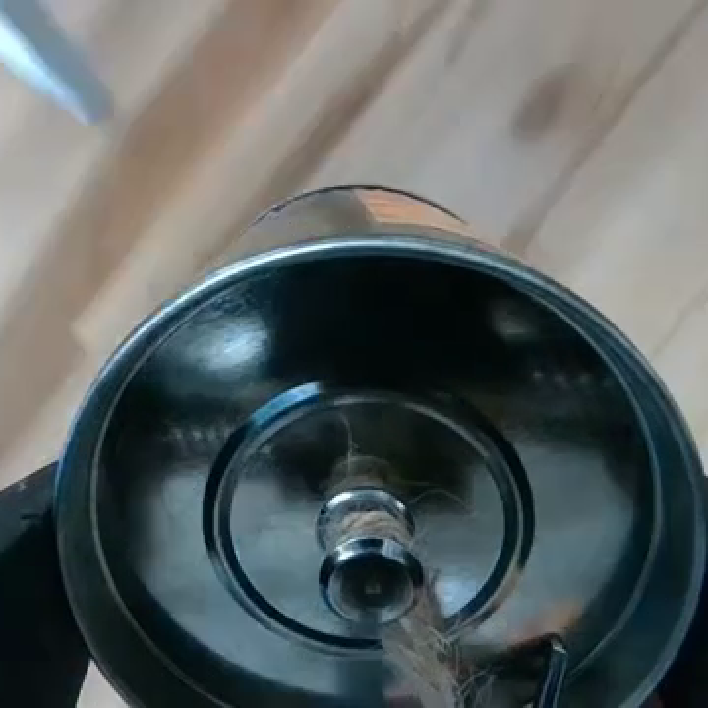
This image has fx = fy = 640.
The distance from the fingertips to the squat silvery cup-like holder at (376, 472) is 34 millimeters.
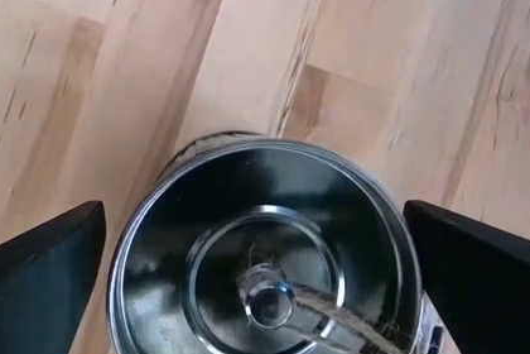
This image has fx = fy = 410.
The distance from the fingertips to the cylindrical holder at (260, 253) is 15 millimeters.
